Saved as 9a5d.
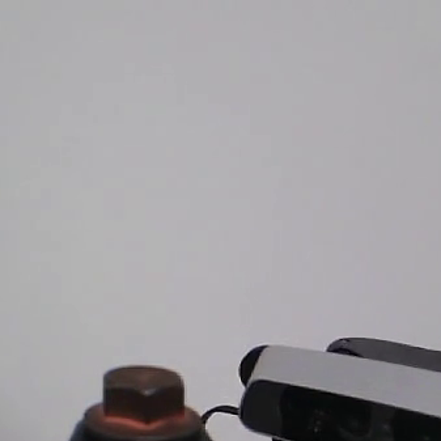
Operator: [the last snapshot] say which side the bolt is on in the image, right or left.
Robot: left
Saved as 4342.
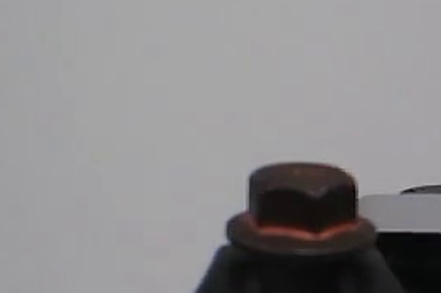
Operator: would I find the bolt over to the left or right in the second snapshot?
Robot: right
